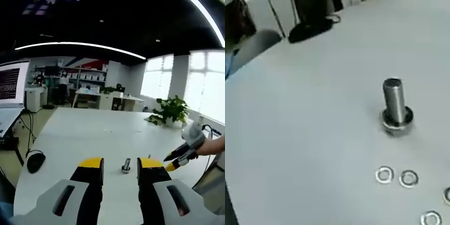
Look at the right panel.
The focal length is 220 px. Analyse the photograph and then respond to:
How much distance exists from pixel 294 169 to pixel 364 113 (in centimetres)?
11.1

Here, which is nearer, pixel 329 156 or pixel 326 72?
pixel 329 156

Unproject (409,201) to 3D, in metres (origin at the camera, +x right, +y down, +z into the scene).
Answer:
(0.063, 0.082, 0.181)

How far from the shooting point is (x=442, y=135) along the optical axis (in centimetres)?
21.7

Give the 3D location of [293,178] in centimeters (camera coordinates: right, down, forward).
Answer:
(-5.4, 7.3, 24.4)

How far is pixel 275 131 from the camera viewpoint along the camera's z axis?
310mm

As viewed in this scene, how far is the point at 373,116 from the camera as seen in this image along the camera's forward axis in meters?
0.27

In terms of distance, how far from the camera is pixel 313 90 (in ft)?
1.13

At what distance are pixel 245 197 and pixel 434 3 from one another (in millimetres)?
581

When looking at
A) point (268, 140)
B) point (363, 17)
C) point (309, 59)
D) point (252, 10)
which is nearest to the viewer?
point (268, 140)

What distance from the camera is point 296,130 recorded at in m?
0.30

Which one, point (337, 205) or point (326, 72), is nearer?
point (337, 205)

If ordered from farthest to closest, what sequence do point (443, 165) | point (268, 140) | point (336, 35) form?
point (336, 35)
point (268, 140)
point (443, 165)

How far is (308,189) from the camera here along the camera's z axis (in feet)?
0.75

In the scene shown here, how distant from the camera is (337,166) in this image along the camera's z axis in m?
0.23

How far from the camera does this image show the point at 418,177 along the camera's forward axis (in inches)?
7.64

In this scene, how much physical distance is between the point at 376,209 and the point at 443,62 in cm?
24.0

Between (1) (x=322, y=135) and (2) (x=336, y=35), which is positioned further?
(2) (x=336, y=35)

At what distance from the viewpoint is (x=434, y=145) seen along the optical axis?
0.21 metres

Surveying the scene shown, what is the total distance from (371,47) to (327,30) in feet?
0.54

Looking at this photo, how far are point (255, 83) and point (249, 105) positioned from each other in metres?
0.07

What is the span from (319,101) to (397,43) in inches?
6.91

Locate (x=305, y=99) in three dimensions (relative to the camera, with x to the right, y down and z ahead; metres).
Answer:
(-0.051, -0.021, 0.337)
